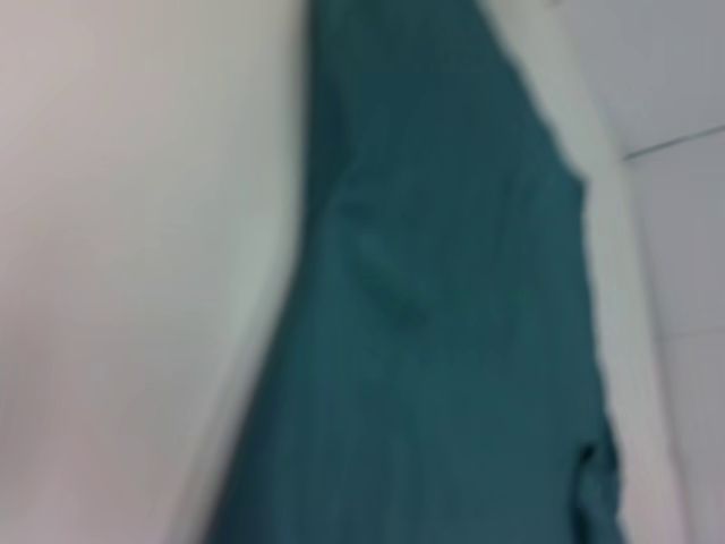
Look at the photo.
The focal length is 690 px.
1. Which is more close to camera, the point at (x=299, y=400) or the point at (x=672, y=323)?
The point at (x=299, y=400)
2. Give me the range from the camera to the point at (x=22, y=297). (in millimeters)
194 millimeters
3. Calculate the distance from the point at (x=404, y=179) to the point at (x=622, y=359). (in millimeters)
494 millimeters
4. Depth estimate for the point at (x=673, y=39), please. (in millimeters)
1093 millimeters
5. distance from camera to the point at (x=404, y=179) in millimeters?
418 millimeters
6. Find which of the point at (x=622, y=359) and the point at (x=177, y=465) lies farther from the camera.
The point at (x=622, y=359)
